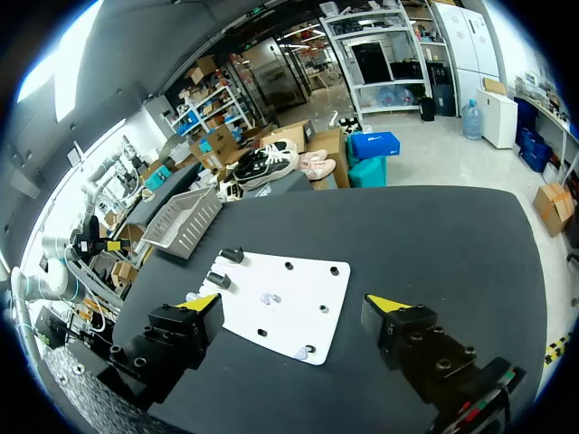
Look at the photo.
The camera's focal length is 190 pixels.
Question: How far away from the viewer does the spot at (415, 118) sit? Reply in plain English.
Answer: The depth is 78.3 in.

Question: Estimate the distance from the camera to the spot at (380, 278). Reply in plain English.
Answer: The camera is 9.8 in from the spot at (380, 278).

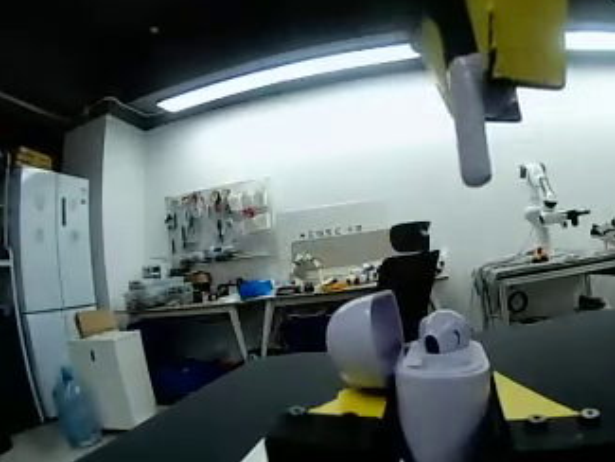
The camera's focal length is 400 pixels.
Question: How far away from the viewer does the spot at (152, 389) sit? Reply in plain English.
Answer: The depth is 100.3 in.

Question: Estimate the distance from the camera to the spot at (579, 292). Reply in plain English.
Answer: The camera is 99.3 in from the spot at (579, 292).

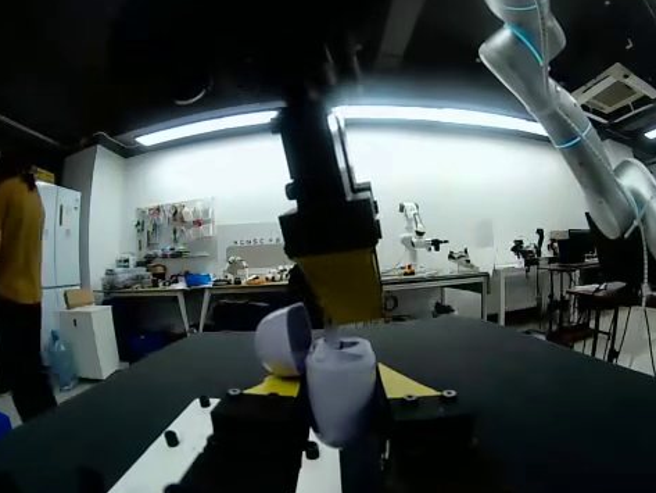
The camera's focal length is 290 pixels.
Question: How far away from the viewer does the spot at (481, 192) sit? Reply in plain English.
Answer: The depth is 120.7 in.

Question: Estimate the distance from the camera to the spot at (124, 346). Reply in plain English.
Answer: The camera is 86.7 in from the spot at (124, 346).

